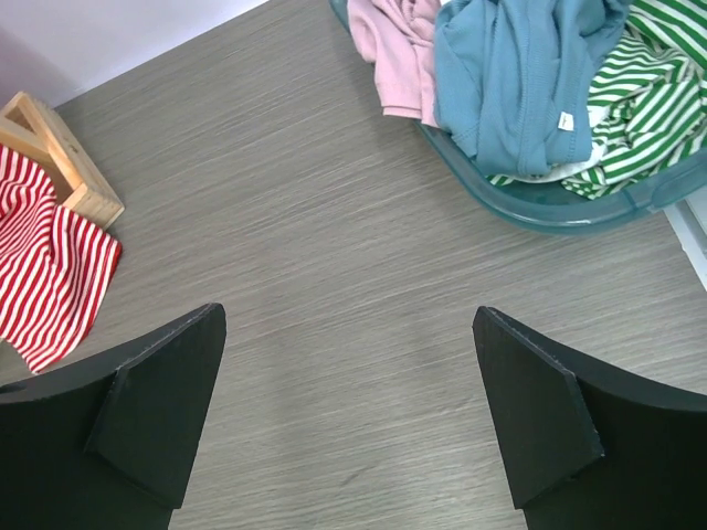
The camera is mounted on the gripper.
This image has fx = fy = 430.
To look directly at the small white label at (566,124), should a person facing the camera head-on turn left or right? left
Trimming one side off the image so that the small white label at (566,124) is cut out, which side goes, the right or left? right
